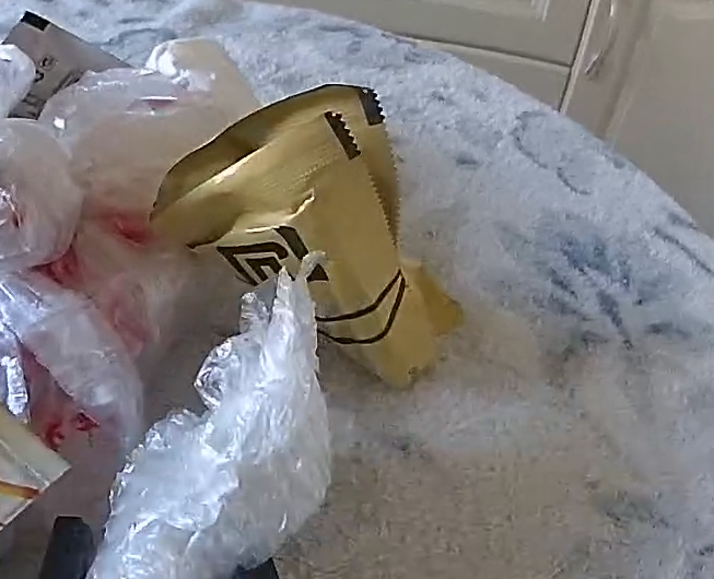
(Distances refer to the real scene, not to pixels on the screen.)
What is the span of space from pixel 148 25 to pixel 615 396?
23.2cm

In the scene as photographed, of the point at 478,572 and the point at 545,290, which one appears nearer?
the point at 478,572

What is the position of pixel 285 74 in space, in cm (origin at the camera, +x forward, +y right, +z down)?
(24.9, -2.4, -8.2)

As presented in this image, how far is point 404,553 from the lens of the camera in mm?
127

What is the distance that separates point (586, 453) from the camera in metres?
0.152

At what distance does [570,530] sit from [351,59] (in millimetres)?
198

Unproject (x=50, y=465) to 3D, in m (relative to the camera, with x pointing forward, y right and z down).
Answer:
(0.104, -0.052, 0.030)

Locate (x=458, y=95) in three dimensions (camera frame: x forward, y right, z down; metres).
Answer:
(0.259, 0.043, -0.076)

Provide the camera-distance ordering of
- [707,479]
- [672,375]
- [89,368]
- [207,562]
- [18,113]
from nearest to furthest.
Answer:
[207,562] → [89,368] → [18,113] → [707,479] → [672,375]

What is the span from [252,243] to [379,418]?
2.03 inches

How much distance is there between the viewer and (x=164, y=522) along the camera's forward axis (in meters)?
0.088

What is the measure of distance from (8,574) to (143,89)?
11.0 cm

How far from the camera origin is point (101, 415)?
11.4cm

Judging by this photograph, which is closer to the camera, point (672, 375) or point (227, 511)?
point (227, 511)

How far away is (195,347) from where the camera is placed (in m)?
0.149

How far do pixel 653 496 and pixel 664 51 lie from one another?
728 millimetres

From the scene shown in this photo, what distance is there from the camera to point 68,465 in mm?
105

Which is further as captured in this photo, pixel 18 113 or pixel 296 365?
pixel 18 113

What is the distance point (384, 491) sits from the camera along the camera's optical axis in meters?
0.136

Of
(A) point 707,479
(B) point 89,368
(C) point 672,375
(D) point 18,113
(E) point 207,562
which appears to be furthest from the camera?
(C) point 672,375

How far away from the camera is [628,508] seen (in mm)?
144

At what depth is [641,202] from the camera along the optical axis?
23.3 cm

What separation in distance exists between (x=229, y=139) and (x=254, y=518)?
0.065 metres
